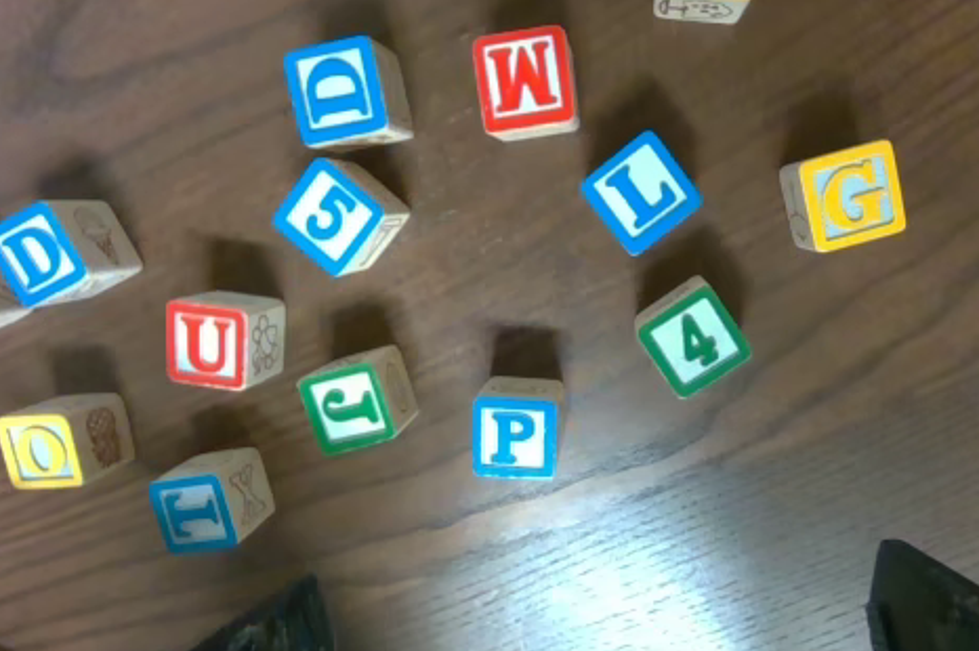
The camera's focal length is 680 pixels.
<question>In the camera image, is it false that the yellow-faced cube @ (66, 439) isn't on the blue cube @ (345, 82)'s left?</question>
<answer>yes</answer>
<question>If this image had been mistakenly mirrored left-to-right, on which side of the yellow-faced cube @ (66, 439) would the blue cube @ (345, 82) appear, left or right?</question>
<answer>left</answer>
